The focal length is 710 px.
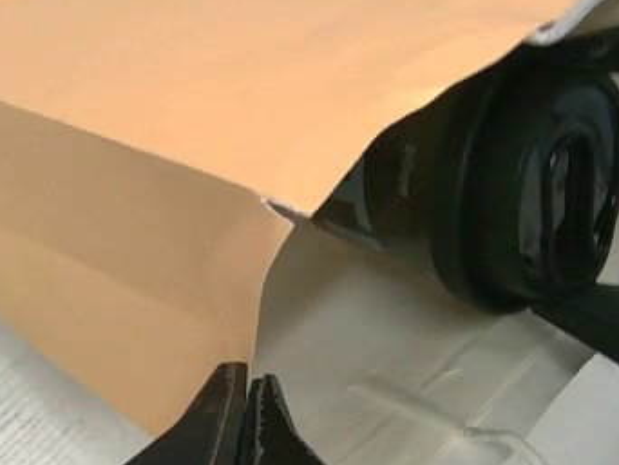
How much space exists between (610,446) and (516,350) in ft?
0.895

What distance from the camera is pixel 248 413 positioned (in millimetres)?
114

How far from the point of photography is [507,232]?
0.208 meters

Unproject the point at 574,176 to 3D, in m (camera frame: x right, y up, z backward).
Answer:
(0.081, 0.017, -0.226)

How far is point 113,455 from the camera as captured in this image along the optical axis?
0.356m

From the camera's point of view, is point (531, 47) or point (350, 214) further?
point (350, 214)

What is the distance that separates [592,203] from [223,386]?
152 millimetres

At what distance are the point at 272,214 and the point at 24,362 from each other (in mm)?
294

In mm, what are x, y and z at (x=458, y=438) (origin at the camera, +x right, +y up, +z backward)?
(45, -62, -212)

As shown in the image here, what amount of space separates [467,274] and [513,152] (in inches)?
1.56

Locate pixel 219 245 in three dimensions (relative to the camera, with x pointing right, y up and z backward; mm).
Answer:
(-16, -2, -126)

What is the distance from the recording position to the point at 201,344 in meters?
0.149

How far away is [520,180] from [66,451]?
0.267 metres

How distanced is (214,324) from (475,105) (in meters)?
0.106

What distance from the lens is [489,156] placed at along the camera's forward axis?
0.677 feet

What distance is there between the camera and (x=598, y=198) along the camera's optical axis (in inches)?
9.17

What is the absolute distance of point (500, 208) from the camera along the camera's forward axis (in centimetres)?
20.6

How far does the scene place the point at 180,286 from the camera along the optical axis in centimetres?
14.4

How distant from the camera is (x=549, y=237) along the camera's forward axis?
0.220 meters
